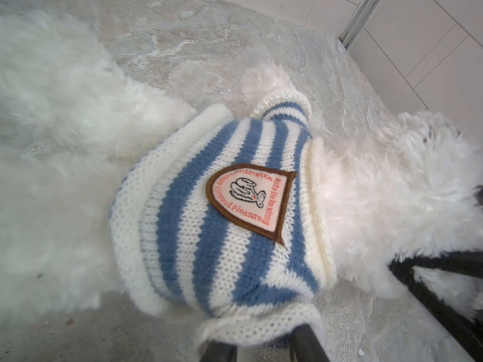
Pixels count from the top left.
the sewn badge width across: 3.4cm
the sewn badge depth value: 9.1cm
